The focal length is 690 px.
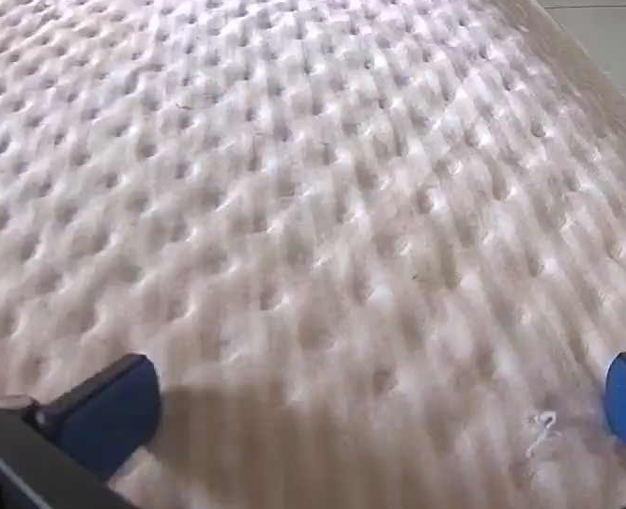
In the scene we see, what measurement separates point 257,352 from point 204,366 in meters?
0.01

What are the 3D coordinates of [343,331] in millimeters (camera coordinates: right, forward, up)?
(7, 170, -19)

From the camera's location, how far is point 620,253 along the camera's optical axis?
0.18 meters

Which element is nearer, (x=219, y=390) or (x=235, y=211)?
(x=219, y=390)

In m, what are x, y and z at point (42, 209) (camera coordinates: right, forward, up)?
(-0.088, 0.214, 0.013)

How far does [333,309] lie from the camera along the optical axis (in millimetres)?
176

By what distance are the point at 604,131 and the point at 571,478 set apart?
13.5 centimetres

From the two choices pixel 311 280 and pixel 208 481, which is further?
pixel 311 280

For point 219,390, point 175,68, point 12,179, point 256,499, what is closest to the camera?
point 256,499

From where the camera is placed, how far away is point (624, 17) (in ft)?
4.64

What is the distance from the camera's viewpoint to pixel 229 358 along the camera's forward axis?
0.17m

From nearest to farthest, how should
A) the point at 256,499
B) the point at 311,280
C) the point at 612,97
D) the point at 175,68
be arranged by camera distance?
the point at 256,499 < the point at 311,280 < the point at 612,97 < the point at 175,68

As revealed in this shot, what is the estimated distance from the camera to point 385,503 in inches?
5.33

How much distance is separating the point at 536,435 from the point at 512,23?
0.21 meters

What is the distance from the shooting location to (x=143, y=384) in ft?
0.41

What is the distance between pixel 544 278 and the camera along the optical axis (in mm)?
177

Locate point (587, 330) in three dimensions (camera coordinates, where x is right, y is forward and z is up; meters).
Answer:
(0.067, 0.162, -0.019)

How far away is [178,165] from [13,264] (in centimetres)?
6.4

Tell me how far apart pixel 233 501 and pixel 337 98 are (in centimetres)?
15.8

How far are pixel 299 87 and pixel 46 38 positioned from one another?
0.472 feet

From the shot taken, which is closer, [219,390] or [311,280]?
[219,390]

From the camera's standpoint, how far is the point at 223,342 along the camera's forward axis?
0.561ft

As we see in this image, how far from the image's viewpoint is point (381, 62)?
0.881 ft
